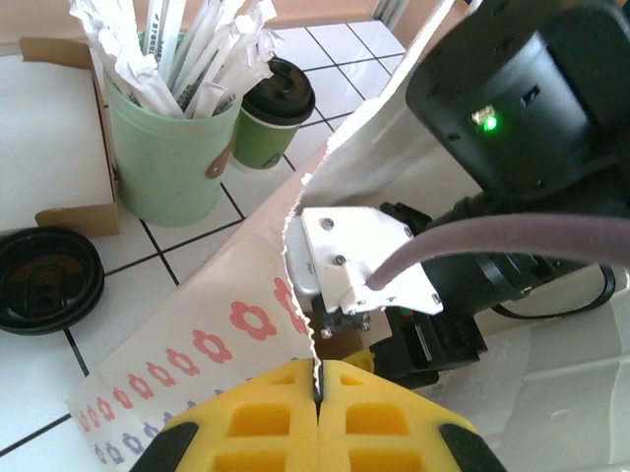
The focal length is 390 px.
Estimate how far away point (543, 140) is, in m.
0.138
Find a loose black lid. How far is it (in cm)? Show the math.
Position in the image: (44, 280)
Edges: (52, 226), (52, 332)
Apparent size = 332 - 226 = 106 px
Physical size ≈ 9.1 cm
Depth = focal length × physical size / apparent size = 390 × 9.1 / 106 = 33.5 cm
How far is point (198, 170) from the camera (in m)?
0.346
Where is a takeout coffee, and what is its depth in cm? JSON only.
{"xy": [274, 109], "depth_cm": 38.5}
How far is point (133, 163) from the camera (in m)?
0.336
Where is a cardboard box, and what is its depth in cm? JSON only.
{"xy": [49, 138], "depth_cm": 37.9}
